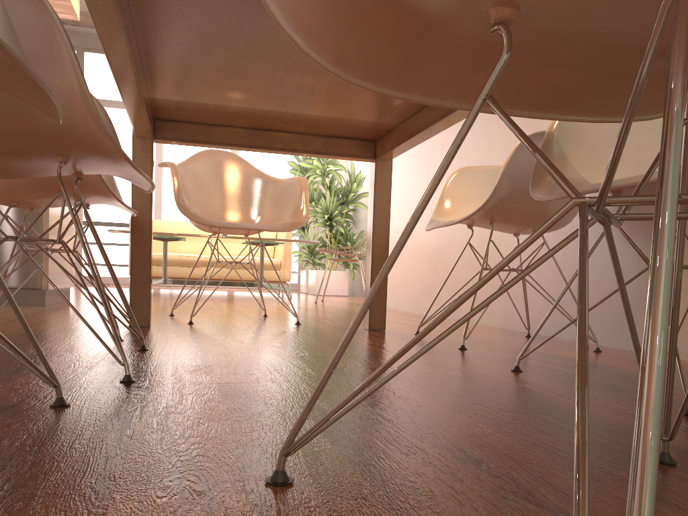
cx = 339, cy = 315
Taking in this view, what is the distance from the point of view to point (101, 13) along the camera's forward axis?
1.15m

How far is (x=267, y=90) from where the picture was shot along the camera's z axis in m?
1.83

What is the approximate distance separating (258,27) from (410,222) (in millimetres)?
1053

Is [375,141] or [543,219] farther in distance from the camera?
[375,141]

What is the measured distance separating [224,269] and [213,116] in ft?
15.1

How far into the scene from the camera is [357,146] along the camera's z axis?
95.4 inches

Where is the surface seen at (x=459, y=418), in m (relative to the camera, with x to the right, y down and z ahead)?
(0.19, 0.16, 0.94)

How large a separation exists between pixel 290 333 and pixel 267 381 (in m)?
1.04

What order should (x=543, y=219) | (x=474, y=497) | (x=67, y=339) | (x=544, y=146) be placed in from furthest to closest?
(x=543, y=219) > (x=67, y=339) > (x=544, y=146) > (x=474, y=497)

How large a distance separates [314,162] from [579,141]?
18.5ft

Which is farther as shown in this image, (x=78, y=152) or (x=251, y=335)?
(x=251, y=335)

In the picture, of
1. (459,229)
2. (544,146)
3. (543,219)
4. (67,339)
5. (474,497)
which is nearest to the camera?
(474,497)

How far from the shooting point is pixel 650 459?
0.65ft

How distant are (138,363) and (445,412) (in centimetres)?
75

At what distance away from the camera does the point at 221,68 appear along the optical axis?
5.43 ft

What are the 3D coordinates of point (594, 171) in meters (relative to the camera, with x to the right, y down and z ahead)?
(0.64, -0.36, 1.49)

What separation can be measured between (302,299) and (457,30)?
16.8 ft

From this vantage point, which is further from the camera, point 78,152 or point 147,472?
point 78,152

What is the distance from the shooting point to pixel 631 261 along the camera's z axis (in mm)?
2091

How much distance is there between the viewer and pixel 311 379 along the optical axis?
1243 millimetres

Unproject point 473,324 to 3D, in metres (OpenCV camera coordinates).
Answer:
(0.71, 0.05, 3.15)

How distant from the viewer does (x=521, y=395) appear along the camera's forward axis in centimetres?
115

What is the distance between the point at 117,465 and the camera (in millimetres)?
645
